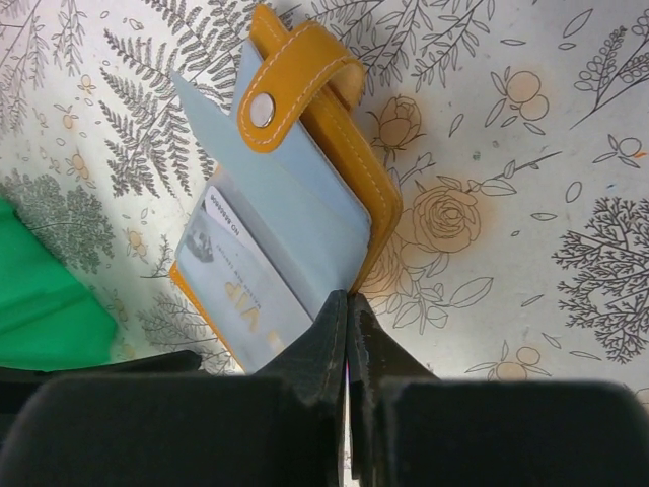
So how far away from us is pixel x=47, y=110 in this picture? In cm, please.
~27.6 cm
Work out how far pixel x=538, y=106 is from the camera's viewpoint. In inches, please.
~5.3 in
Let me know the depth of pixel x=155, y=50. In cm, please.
~21.4 cm
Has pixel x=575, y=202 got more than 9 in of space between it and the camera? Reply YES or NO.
NO
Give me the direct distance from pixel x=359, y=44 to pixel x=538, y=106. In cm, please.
~6.7 cm
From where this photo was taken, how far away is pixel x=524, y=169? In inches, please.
~5.6 in
